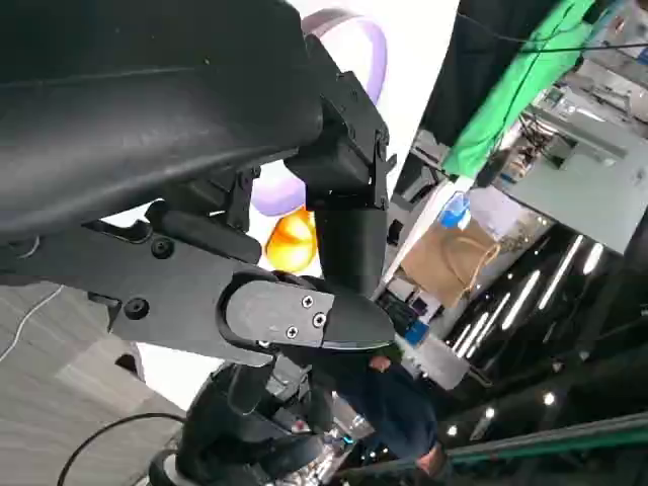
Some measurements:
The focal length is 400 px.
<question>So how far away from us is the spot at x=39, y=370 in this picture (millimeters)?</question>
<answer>around 1269 mm</answer>
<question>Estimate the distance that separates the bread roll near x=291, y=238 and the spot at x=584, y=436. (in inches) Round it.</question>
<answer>around 136 in</answer>
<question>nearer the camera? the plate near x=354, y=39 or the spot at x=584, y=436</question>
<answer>the plate near x=354, y=39</answer>
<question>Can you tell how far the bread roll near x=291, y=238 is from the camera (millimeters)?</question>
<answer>around 480 mm</answer>
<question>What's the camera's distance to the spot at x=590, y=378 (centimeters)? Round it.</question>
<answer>around 336 cm</answer>
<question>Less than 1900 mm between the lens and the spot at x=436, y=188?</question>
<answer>yes</answer>
